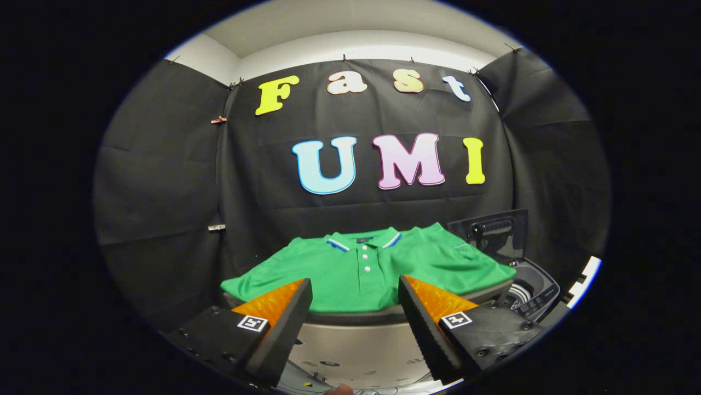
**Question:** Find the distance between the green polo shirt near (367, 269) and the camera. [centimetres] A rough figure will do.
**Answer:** 25

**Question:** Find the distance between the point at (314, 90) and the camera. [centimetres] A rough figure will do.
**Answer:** 82

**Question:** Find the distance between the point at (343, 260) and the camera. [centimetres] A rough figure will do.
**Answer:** 29

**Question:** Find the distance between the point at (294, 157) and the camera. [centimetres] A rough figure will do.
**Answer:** 85

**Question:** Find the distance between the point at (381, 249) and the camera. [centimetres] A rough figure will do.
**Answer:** 31

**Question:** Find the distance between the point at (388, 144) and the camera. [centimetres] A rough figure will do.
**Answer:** 85

